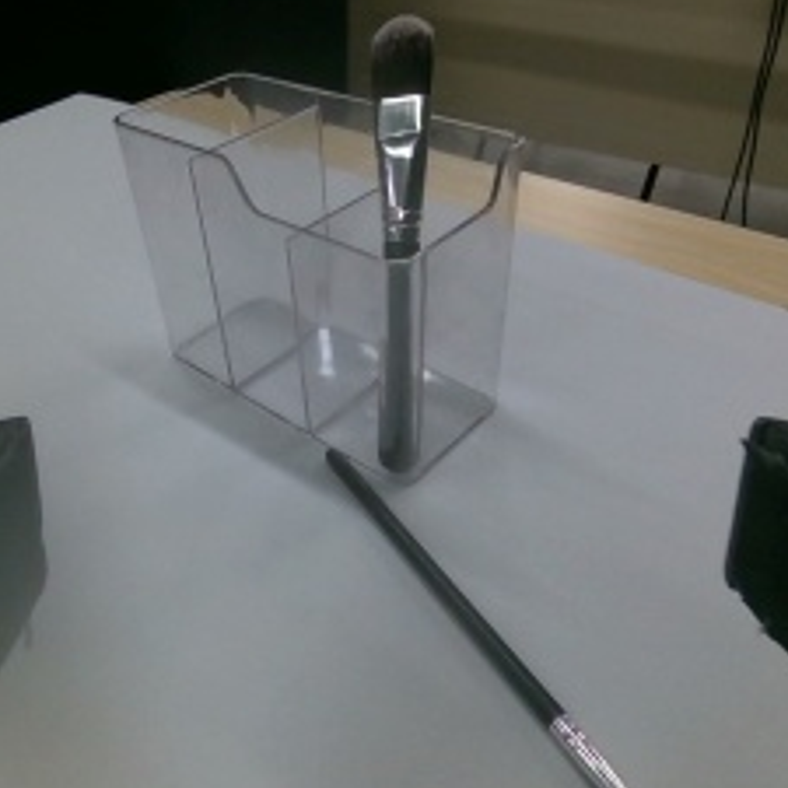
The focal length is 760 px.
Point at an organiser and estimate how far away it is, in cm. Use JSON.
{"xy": [250, 148], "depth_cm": 25.2}
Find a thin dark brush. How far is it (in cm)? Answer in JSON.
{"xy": [404, 40], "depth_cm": 23.0}
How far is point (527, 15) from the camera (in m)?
1.380
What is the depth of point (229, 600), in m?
0.223
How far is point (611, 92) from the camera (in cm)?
135.4
